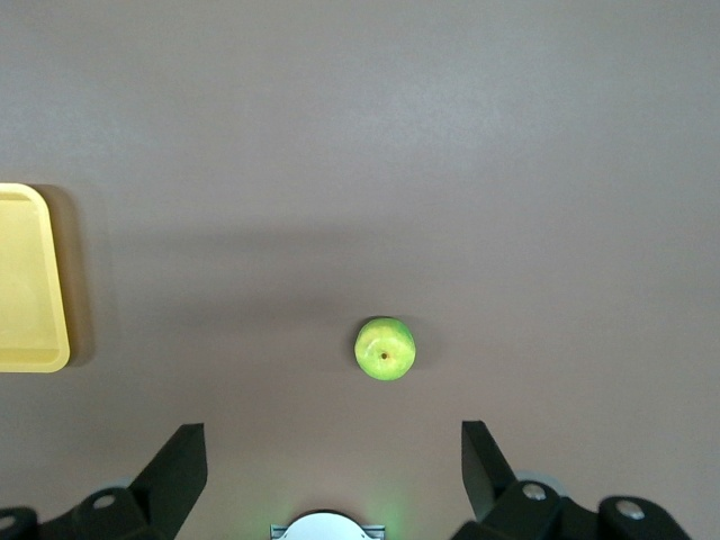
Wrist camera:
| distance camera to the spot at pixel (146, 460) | 68 centimeters |
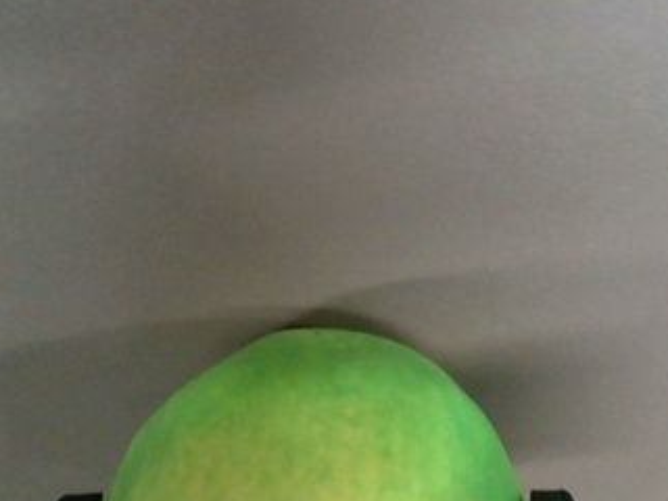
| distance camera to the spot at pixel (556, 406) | 18 centimeters |
